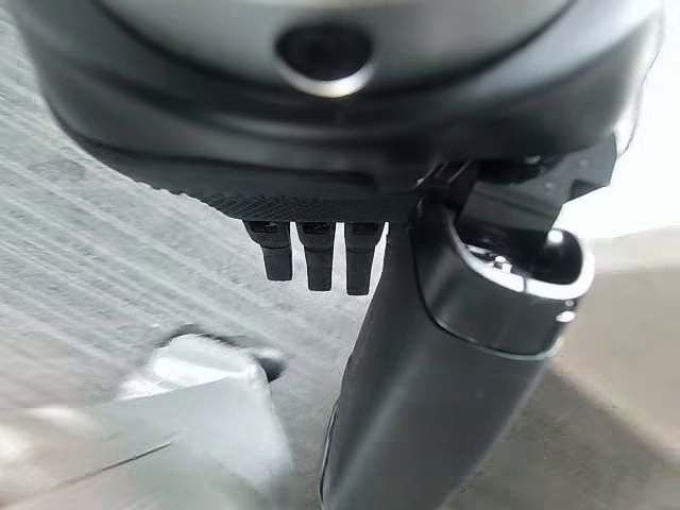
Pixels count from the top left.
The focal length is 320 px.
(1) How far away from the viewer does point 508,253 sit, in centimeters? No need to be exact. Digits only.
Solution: 7
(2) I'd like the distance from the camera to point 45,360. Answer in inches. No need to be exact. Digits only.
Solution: 21
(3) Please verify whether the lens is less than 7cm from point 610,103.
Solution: yes
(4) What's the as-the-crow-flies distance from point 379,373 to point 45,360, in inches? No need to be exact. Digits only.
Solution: 27
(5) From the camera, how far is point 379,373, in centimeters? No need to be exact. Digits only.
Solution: 8
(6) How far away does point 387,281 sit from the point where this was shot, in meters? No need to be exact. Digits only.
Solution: 0.08
